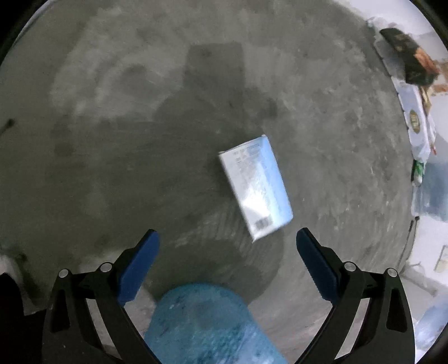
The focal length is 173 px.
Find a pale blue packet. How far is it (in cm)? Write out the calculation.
Pixel: (257, 193)
Edge pixels: (235, 197), (282, 178)
Apparent size = √((282 − 235)² + (197 − 178)²) = 51 px
Actual size ≈ 5.8 cm
Depth = focal length × actual size / apparent size = 173 × 5.8 / 51 = 19.7 cm
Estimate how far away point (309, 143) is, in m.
0.222
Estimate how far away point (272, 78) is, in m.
0.199
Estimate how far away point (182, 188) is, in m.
0.193
